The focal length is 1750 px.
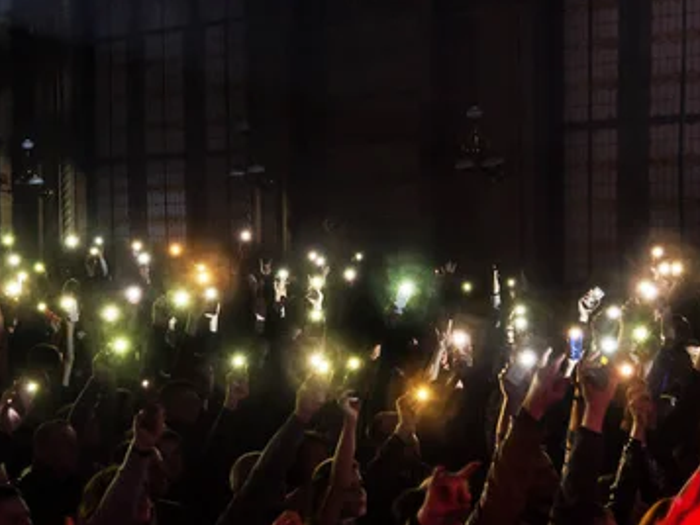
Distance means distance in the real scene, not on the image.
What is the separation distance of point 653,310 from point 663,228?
33.2 ft

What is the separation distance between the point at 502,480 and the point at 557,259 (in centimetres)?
1889

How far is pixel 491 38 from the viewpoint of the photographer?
25.5 meters

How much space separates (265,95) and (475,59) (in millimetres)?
4181

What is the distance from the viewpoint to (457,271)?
83.8 ft

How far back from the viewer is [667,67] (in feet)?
79.5

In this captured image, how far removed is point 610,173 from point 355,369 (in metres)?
12.6

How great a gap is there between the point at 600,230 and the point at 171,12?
33.6ft

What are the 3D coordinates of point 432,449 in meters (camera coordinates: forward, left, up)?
(10.01, -0.47, -1.07)

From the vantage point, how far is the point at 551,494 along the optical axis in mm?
7469

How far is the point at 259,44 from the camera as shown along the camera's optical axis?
2839 centimetres

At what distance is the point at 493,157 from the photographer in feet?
82.5

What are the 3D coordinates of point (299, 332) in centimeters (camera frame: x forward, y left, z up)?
(1493, 43, -59)

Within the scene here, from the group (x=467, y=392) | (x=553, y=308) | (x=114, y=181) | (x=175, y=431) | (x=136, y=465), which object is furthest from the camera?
(x=114, y=181)

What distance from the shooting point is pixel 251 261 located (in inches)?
975

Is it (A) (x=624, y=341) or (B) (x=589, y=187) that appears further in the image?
(B) (x=589, y=187)

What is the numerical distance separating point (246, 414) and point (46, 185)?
24.5 metres

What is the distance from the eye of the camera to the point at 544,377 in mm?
6680

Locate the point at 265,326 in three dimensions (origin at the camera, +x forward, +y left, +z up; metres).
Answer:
(15.63, 0.75, -0.57)

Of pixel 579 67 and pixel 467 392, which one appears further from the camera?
pixel 579 67

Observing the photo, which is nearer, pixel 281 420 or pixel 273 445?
pixel 273 445

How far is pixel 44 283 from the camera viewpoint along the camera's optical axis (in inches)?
891

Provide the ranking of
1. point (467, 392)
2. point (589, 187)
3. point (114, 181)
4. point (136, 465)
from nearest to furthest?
point (136, 465), point (467, 392), point (589, 187), point (114, 181)
